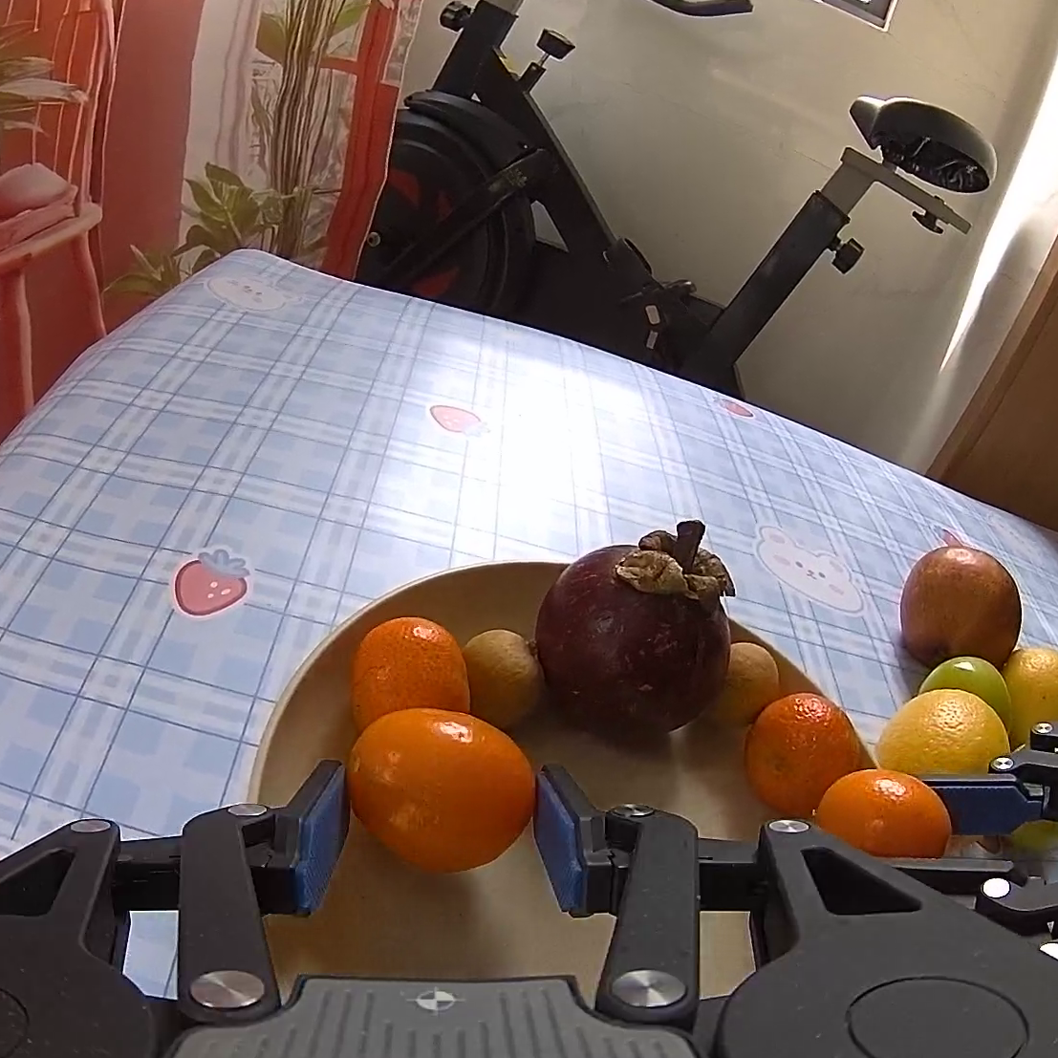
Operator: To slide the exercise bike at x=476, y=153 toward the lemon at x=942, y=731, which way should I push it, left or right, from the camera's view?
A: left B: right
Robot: B
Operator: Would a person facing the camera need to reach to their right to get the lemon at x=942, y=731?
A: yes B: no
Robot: B
